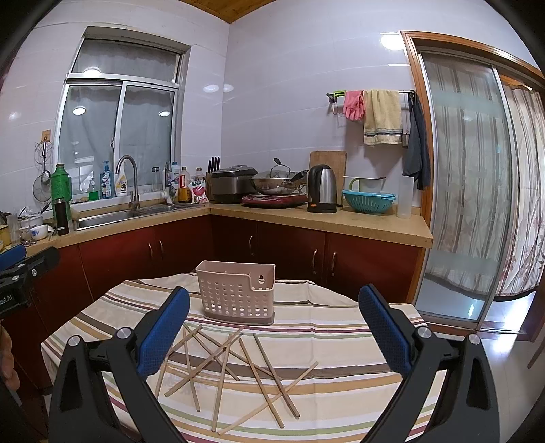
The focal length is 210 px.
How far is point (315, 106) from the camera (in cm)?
125.8
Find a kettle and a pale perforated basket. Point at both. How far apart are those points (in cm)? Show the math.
Kettle: at (320, 183), depth: about 94.0 cm
Pale perforated basket: at (237, 292), depth: about 46.1 cm
Gap in the image plane: about 46.8 cm
Depth gap = 94.0 - 46.1 = 47.9 cm
Total distance = sqrt(gap in the image plane^2 + depth gap^2) = sqrt(46.8^2 + 47.9^2) = 67.0 cm
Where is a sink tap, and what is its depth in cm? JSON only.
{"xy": [135, 200], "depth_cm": 117.0}
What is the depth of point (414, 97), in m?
0.813
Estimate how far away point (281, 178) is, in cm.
112.2
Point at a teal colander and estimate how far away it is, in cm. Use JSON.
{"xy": [364, 202], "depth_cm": 95.9}
